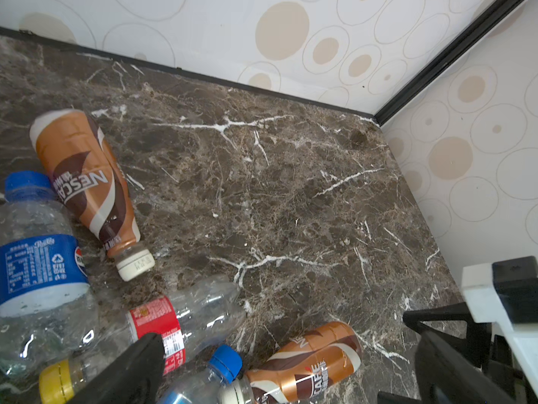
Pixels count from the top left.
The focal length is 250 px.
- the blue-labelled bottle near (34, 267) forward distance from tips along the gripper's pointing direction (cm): 9.3
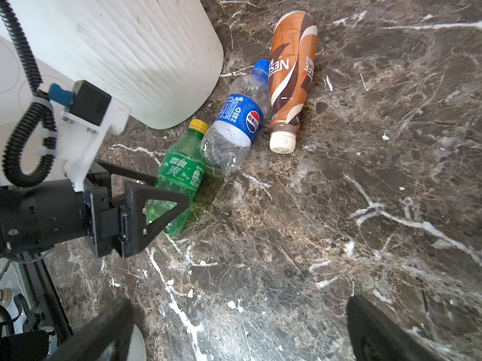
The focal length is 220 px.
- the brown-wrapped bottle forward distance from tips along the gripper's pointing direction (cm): 23.3
